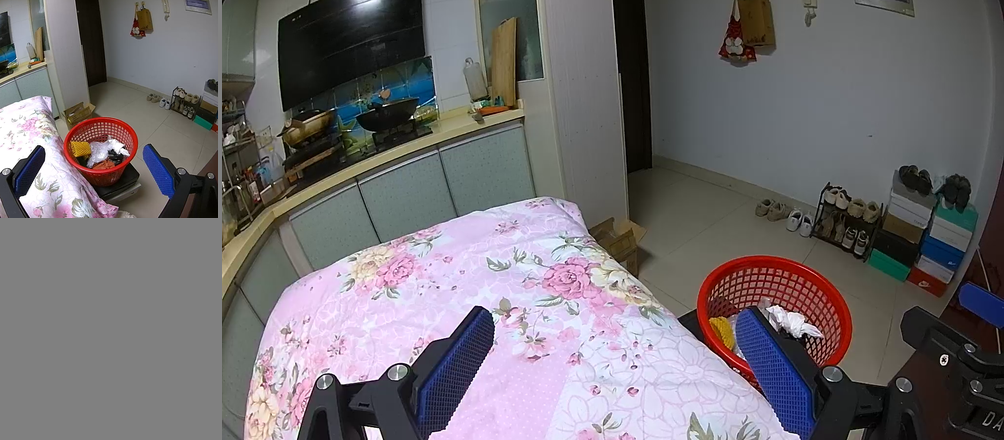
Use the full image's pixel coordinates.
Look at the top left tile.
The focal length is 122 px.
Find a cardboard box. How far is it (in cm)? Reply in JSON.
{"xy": [78, 114], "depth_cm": 122.1}
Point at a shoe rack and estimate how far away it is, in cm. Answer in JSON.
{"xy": [184, 103], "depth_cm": 128.5}
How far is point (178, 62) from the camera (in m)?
1.280
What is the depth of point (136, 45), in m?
1.696
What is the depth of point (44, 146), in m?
0.302
